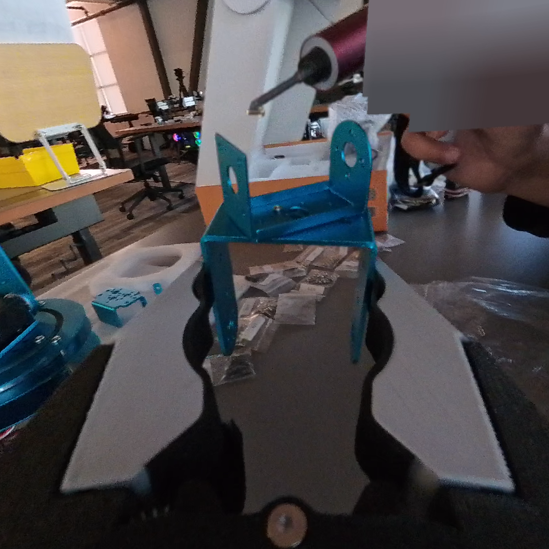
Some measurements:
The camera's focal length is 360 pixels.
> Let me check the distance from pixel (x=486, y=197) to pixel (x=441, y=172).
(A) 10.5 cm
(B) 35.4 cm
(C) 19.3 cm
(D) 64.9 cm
(B)
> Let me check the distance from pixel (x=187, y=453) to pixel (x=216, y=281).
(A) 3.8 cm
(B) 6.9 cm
(B)
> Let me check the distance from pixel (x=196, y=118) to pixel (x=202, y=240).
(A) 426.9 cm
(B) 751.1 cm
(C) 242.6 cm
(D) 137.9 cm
(A)
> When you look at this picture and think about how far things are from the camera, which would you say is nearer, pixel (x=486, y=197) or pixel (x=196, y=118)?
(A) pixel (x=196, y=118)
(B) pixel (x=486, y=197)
(B)
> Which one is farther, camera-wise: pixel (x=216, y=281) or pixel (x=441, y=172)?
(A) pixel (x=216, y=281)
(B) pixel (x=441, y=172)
(B)
